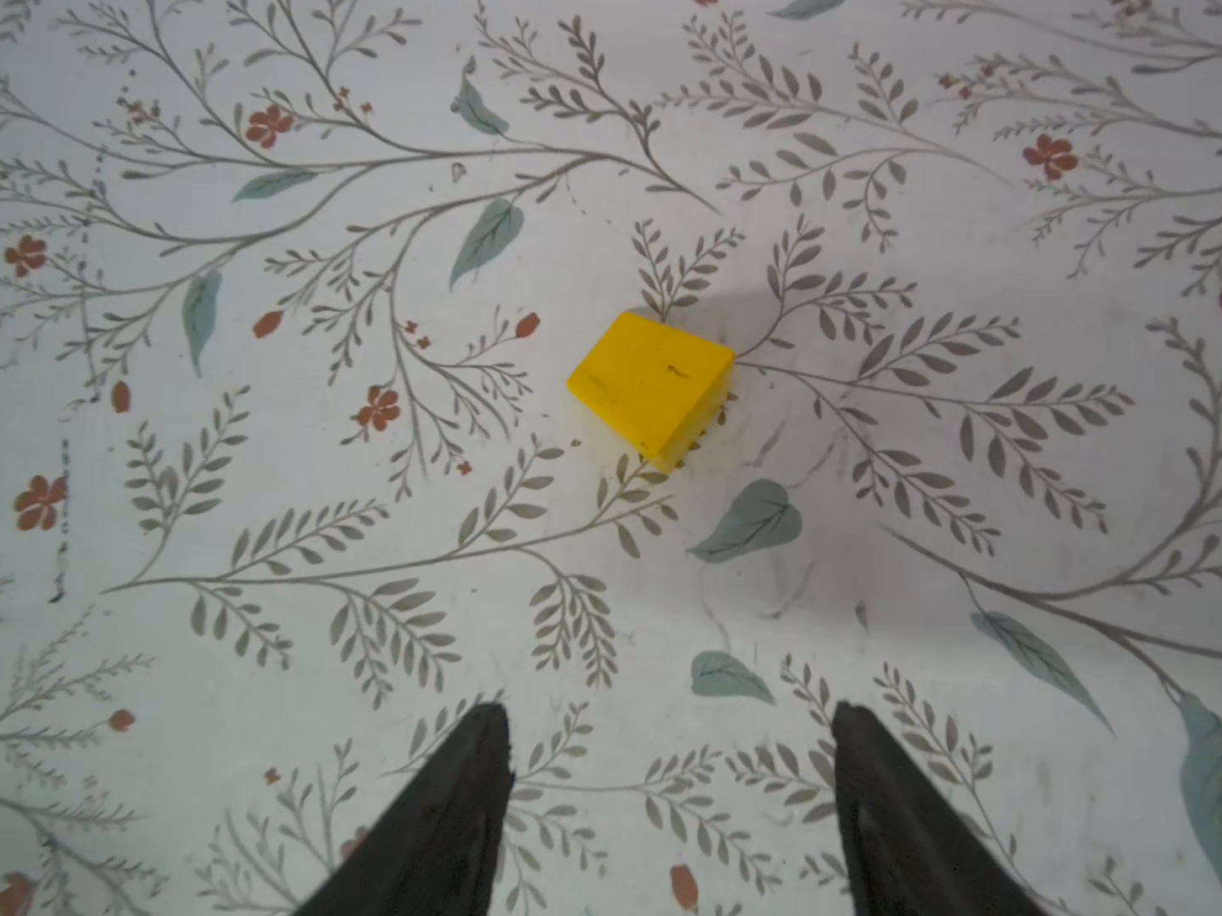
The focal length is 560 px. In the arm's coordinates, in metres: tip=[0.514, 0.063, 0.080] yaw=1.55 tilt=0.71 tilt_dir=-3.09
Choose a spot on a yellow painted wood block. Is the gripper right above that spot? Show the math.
Yellow painted wood block: pixel (651, 379)
Where the gripper would land: (679, 672)
Offset right in the image: about -0.005 m
Offset up in the image: about 0.069 m
Image right, in the arm's axes = (cos(yaw), sin(yaw)) = (cos(1.55), sin(1.55)) = (0.021, 1.000)
Image up, in the arm's axes = (-sin(yaw), cos(yaw)) = (-1.000, 0.021)
Move = offset right * image right + offset up * image up = -0.005 * (0.021, 1.000) + 0.069 * (-1.000, 0.021) = (-0.069, -0.004) m
Goal = tip + move = (0.514, 0.063) + (-0.069, -0.004) = (0.445, 0.059) m
Distance to move = sqrt((-0.069)^2 + (-0.004)^2) = 0.069 m
Lined up (within 0.02 m)? 0.069 >= 0.02, so no
